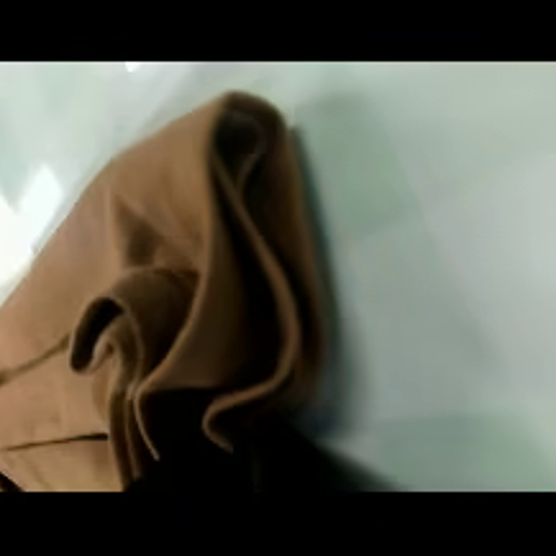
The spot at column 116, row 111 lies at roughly 18 centimeters from the camera.
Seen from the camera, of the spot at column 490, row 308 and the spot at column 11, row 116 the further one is the spot at column 11, row 116.
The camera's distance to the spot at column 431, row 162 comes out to 11 centimeters.
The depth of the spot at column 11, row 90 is 22 centimeters.
